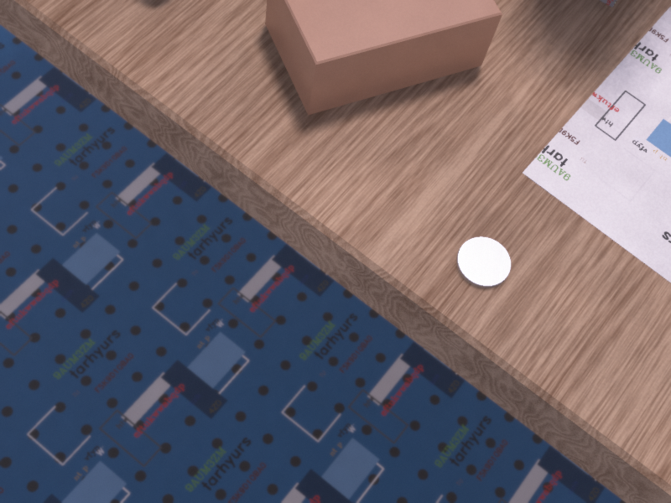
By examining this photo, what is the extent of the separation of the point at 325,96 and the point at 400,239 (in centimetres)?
5.8

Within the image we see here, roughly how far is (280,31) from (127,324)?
2.743 ft

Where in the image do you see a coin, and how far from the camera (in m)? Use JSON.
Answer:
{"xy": [483, 262], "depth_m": 0.322}

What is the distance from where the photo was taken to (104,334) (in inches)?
44.09

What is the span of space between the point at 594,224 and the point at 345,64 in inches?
4.09

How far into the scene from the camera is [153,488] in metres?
1.049

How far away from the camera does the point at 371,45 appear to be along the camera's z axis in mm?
321

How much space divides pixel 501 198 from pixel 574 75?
0.065 metres

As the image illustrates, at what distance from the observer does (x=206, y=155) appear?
13.41 inches

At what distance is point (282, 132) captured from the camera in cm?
33.8

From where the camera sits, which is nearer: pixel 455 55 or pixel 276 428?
pixel 455 55

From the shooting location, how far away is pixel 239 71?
0.348 meters

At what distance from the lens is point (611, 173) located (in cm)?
34.6

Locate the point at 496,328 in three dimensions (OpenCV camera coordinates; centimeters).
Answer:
(5.3, 2.5, 31.4)

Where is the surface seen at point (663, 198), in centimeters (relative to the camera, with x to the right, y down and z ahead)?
(11.9, -1.9, 34.4)

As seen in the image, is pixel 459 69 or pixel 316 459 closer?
pixel 459 69

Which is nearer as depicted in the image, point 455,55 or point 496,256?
point 496,256

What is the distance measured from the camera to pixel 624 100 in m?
0.362
